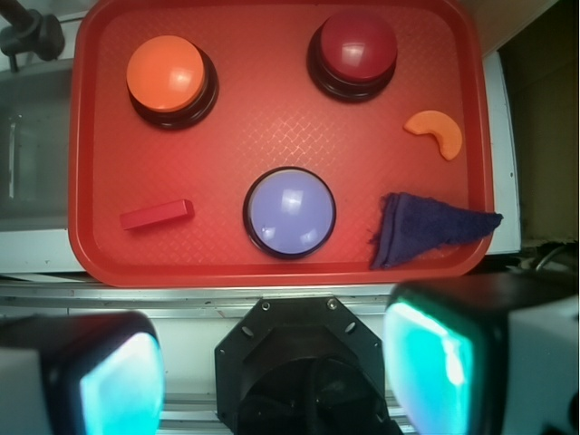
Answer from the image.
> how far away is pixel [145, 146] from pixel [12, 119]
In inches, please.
Looks like 6.2 inches.
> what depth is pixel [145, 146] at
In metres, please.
I'd say 0.289 metres.
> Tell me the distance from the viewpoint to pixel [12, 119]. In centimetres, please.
Somewhere near 29.1 centimetres.
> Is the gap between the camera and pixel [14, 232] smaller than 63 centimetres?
Yep.
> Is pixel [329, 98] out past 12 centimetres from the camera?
Yep.
